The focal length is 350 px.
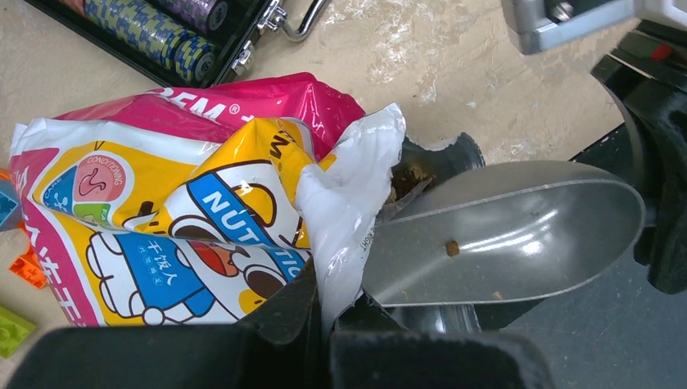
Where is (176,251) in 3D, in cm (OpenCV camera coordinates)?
(-7.3, 2.5, 15.5)

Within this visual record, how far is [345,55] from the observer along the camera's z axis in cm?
34.5

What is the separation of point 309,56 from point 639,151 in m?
0.27

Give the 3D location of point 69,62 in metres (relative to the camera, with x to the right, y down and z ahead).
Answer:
(-0.249, -0.120, 0.321)

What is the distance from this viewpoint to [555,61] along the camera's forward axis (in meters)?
0.37

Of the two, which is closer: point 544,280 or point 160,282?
point 160,282

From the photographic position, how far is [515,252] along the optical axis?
0.621 ft

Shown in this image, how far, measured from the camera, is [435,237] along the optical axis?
7.37 inches

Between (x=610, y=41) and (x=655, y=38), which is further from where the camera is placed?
(x=610, y=41)

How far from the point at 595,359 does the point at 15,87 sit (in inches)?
25.41

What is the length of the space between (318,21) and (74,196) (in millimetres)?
268

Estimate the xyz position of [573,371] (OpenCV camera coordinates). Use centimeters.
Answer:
(25.7, 19.7, 38.2)

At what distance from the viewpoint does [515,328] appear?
37.2 cm

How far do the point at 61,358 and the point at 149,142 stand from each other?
14.6 cm

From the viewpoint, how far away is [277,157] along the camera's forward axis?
0.433 feet

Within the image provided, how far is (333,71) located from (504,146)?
7.64 inches

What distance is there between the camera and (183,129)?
0.530ft

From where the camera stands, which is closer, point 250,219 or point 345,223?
point 345,223

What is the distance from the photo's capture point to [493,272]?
0.19m

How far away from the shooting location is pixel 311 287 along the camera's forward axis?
0.329 feet

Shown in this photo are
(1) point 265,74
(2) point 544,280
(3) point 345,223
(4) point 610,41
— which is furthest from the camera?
(4) point 610,41

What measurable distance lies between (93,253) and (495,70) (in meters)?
0.37

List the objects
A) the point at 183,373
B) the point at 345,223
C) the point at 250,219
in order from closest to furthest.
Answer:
1. the point at 183,373
2. the point at 345,223
3. the point at 250,219
